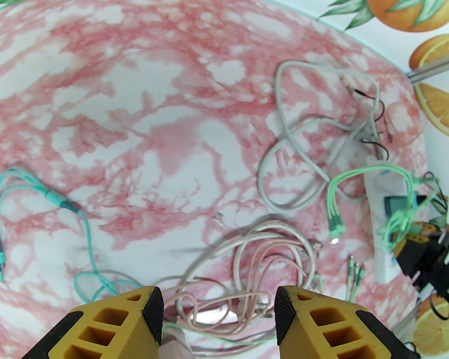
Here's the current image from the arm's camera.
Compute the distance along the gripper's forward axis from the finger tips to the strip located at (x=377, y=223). Approximately 14.8 cm.
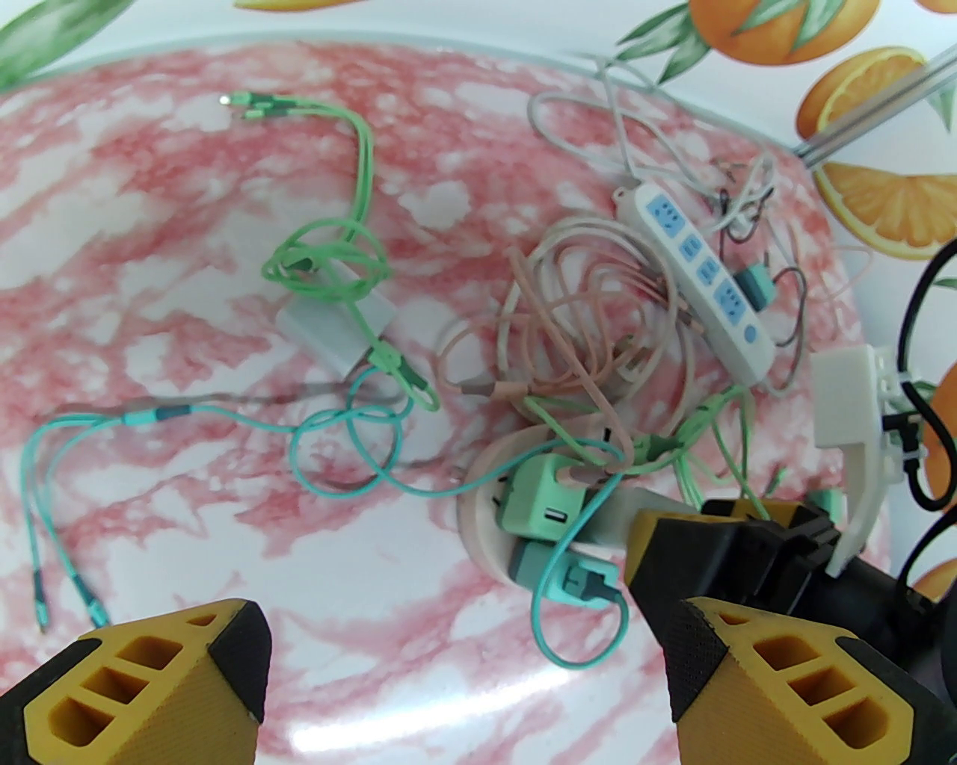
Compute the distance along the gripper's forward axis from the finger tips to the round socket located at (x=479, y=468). Approximately 17.7 cm.
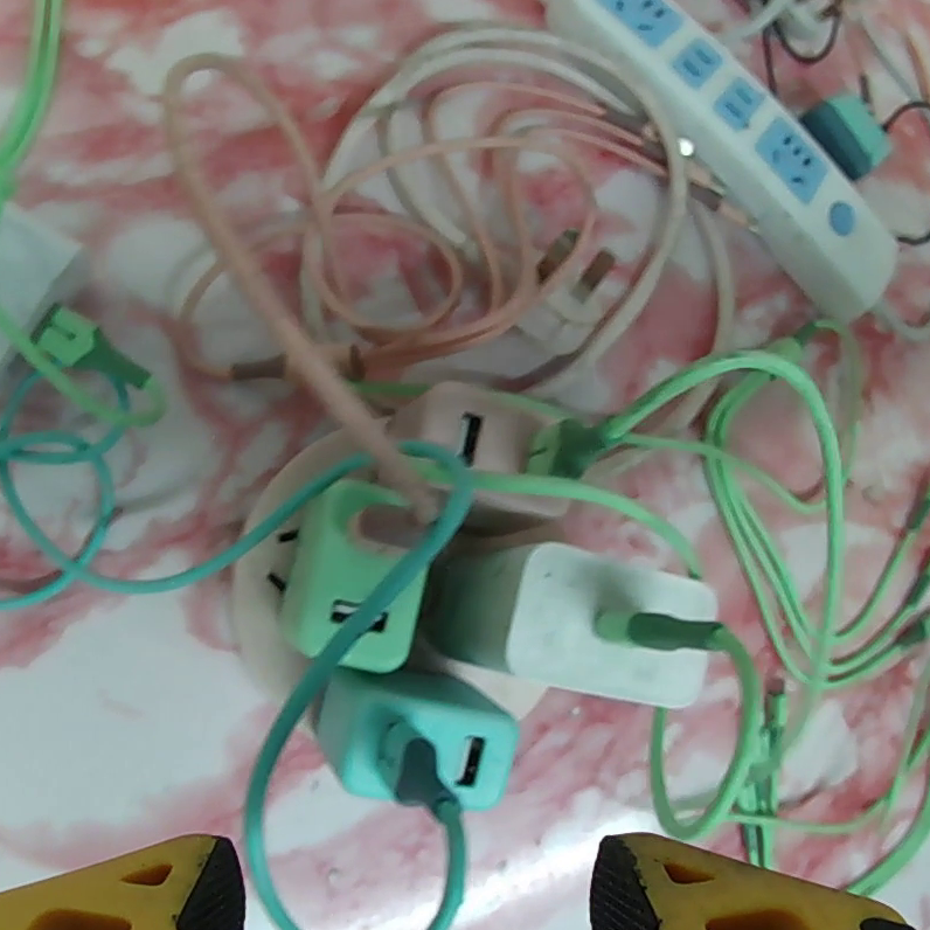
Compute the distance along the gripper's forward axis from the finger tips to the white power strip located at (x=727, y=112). Approximately 24.8 cm.
